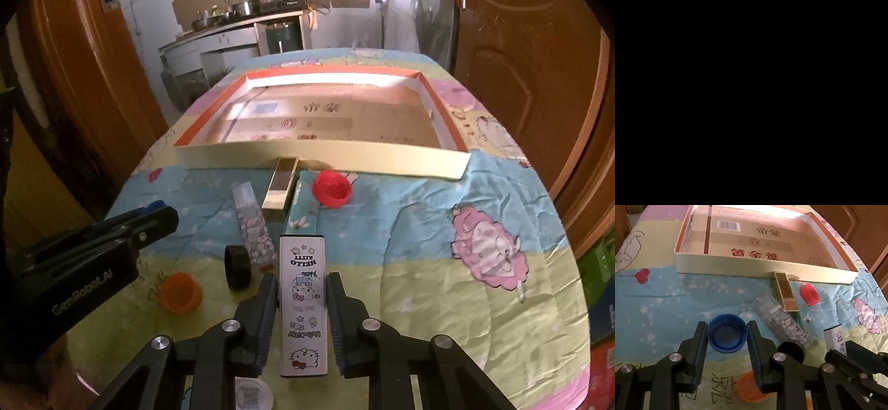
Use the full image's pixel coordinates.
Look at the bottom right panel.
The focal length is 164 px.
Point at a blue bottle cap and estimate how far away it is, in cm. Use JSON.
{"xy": [727, 337], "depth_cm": 11.8}
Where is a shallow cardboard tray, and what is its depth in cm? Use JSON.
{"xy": [730, 264], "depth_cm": 19.8}
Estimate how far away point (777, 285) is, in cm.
19.8
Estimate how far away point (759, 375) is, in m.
0.071
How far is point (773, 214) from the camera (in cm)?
36.7
